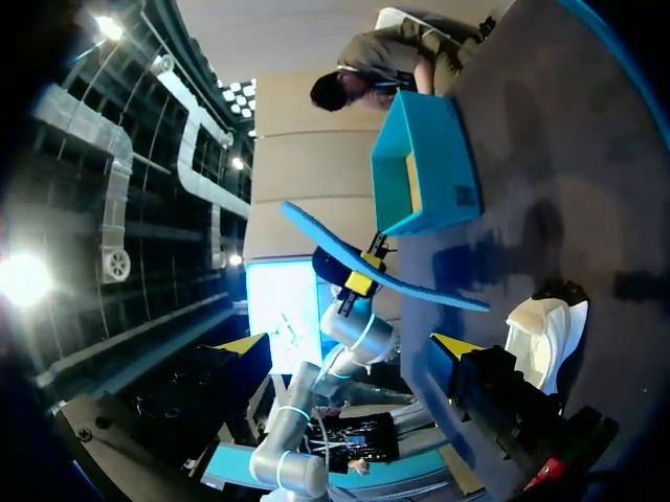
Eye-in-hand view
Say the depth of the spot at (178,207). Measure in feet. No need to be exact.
Roughly 12 ft.
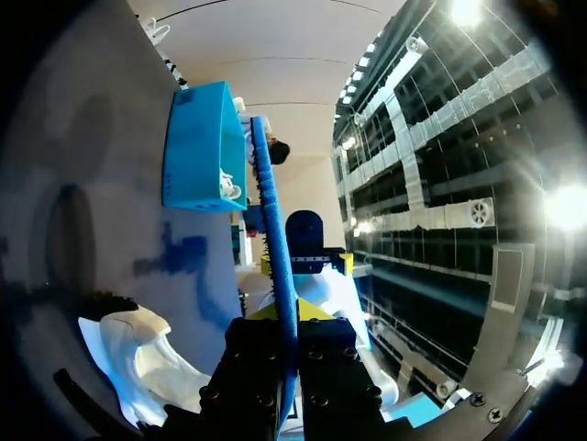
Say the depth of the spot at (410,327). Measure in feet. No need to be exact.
Roughly 14 ft.
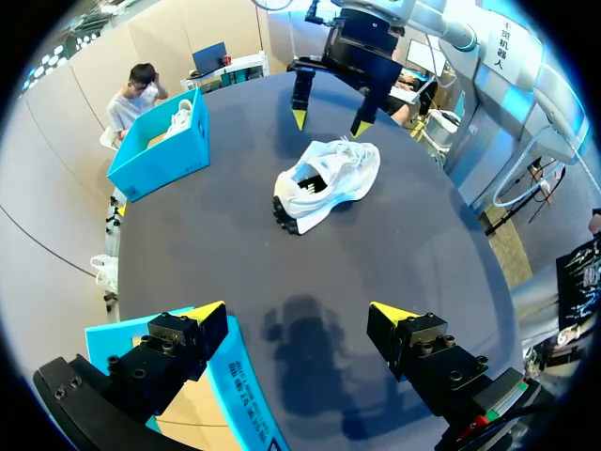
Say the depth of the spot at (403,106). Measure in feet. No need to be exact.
Roughly 3 ft.
